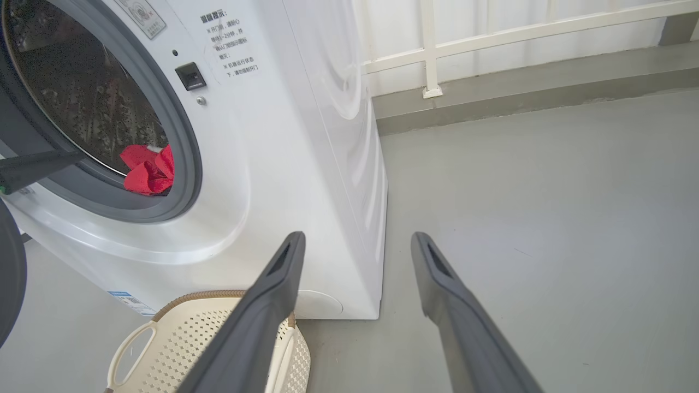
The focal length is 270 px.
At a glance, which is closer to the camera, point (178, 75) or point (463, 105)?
point (178, 75)

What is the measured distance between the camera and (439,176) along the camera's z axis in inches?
30.98

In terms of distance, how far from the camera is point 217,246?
40.1 cm

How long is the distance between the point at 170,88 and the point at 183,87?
0.053 ft

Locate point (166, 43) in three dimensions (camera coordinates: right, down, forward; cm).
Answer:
(-15.6, -15.1, 22.2)

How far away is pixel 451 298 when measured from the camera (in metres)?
0.07

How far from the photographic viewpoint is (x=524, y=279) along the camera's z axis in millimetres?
489

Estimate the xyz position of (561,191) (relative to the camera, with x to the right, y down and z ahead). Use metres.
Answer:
(0.501, -0.064, 0.616)

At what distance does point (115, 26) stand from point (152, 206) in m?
0.26

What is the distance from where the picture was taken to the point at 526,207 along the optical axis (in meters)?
0.61

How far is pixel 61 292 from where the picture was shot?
2.878 ft

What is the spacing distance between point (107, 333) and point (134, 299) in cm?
22.9

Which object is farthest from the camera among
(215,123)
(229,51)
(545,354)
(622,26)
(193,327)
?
(622,26)

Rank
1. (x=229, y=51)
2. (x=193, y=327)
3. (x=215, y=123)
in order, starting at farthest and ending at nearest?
(x=193, y=327)
(x=215, y=123)
(x=229, y=51)

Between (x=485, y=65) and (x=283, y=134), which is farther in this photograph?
(x=485, y=65)

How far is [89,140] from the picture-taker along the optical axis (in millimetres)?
453

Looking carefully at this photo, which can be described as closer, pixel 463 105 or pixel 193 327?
pixel 193 327

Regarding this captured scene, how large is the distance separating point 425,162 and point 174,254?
0.72 meters

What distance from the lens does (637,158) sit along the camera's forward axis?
62.3cm

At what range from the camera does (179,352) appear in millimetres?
495

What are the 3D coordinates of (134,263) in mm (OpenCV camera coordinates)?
(-373, 78, 455)

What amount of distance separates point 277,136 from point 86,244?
0.44 m

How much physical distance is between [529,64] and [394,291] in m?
1.10
